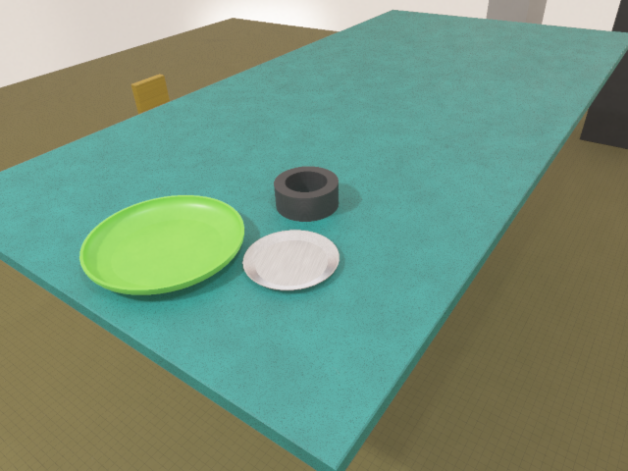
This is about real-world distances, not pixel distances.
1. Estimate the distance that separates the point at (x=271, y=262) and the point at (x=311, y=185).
21.9 centimetres
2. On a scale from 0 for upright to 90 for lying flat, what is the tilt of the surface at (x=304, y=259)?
90 deg
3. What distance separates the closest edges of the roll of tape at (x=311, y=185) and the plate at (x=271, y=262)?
4.1 centimetres
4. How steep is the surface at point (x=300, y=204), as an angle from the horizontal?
90 deg
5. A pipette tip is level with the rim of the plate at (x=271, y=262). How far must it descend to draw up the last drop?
0.8 centimetres
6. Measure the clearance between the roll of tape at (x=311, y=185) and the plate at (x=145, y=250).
7.6 centimetres
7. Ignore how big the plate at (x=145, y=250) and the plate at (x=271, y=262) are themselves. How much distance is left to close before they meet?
1.2 centimetres
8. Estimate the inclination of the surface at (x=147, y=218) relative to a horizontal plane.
22 deg
